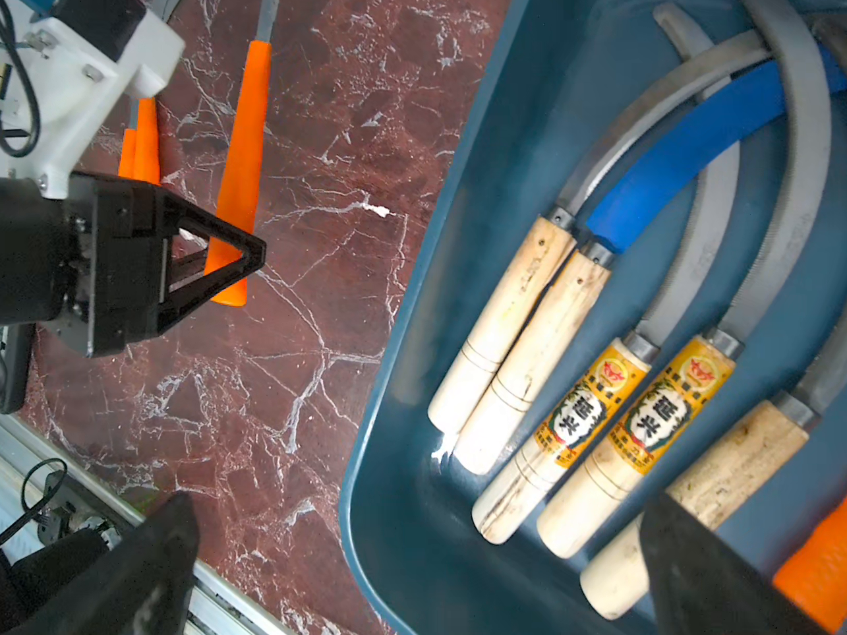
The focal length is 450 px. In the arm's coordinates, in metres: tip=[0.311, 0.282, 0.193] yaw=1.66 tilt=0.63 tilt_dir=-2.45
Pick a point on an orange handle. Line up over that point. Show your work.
Orange handle: pixel (239, 181)
Going straight down, the gripper lands at: (527, 379)
Gap right in the image ≈ -0.158 m
Gap up in the image ≈ 0.103 m
Image right, in the arm's axes = (cos(yaw), sin(yaw)) = (cos(1.66), sin(1.66)) = (-0.089, 0.996)
Image up, in the arm's axes = (-sin(yaw), cos(yaw)) = (-0.996, -0.089)
Move = gap right · image right + gap up · image up = -0.158 · (-0.089, 0.996) + 0.103 · (-0.996, -0.089) = (-0.089, -0.167) m
New position = tip + move = (0.311, 0.282) + (-0.089, -0.167) = (0.222, 0.115) m
Length of the move = √((-0.089)² + (-0.167)²) = 0.189 m
Lined up to begin with (within 0.02 m)? 0.189 ≥ 0.02, so no
